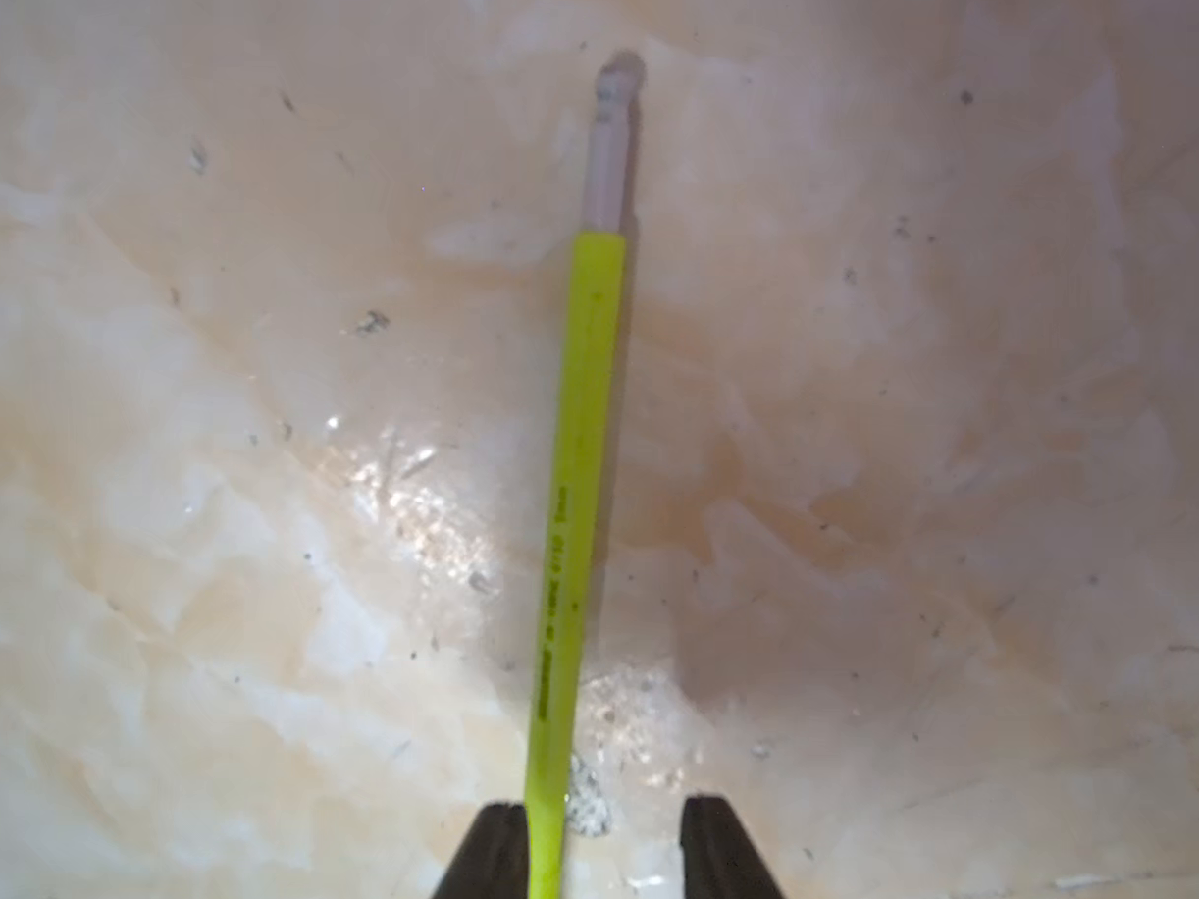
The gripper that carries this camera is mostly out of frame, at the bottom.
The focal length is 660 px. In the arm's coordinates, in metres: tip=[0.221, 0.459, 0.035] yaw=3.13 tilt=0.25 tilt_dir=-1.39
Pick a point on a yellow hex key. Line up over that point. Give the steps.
Yellow hex key: at (582, 511)
Spot straight below the gripper: (624, 769)
Error right in the picture ≈ -0.008 m
Error up in the picture ≈ 0.045 m
Picture right, in the arm's axes = (cos(yaw), sin(yaw)) = (cos(3.13), sin(3.13)) = (-1.000, 0.012)
Picture up, in the arm's axes = (-sin(yaw), cos(yaw)) = (-0.012, -1.000)
Move = error right * picture right + error up * picture up = -0.008 * (-1.000, 0.012) + 0.045 * (-0.012, -1.000) = (0.007, -0.045) m
Target = tip + move = (0.221, 0.459) + (0.007, -0.045) = (0.228, 0.414) m
Length of the move = sqrt(0.007^2 + (-0.045)^2) = 0.046 m
Lined up to begin with (within 0.02 m)? 0.046 >= 0.02, so no
